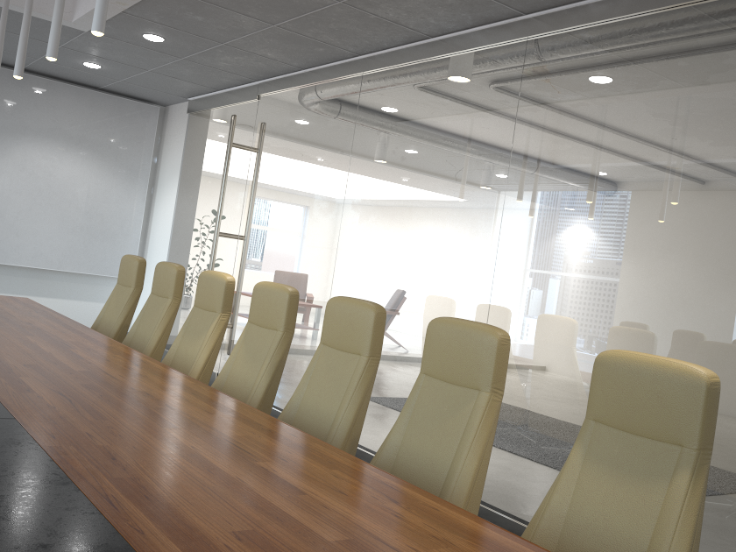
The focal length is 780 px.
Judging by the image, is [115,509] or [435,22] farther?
[435,22]

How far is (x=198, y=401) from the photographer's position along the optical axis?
3.28 meters

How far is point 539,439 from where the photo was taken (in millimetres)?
5023

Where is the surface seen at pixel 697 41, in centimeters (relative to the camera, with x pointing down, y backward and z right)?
(-133, -443, 187)

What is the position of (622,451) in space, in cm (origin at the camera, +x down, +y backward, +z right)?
(57, -257, 83)

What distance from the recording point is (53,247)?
10.2 meters

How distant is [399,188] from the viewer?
255 inches

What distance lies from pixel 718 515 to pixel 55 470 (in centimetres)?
337

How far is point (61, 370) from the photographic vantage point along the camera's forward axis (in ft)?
11.6

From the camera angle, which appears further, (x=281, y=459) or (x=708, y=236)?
(x=708, y=236)

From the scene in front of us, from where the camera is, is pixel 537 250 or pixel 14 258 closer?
pixel 537 250

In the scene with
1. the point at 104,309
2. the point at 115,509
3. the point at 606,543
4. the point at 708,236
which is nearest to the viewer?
the point at 115,509

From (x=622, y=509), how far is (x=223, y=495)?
1.27m

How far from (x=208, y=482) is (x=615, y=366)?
139 centimetres

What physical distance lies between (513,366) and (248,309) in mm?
3823

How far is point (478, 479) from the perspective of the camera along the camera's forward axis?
2936 mm

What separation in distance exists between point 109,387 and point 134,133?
26.6 ft

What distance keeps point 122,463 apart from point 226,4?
4792mm

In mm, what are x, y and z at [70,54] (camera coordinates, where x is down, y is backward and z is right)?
(-2509, -8676, -3374)

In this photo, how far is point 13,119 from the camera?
9.77 metres

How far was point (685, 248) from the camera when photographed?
4.36 m

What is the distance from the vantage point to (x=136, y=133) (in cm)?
1072

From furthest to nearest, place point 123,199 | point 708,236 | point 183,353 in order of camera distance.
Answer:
point 123,199 > point 183,353 > point 708,236
